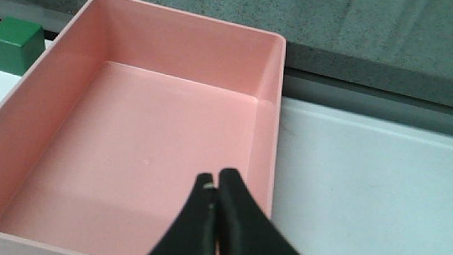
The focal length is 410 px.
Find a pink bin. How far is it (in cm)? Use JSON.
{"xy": [149, 95], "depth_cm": 52.6}
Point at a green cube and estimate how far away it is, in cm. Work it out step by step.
Location: (14, 42)
Opposite edges: (6, 72), (19, 20)
Apparent span = √((19 − 6)² + (72 − 20)²) = 54 px
Actual span ≈ 6.7 cm
Distance = focal length × actual span / apparent span = 410 × 6.7 / 54 = 50.9 cm
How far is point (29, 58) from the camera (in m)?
0.517
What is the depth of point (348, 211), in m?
0.455
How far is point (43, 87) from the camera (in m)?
0.411
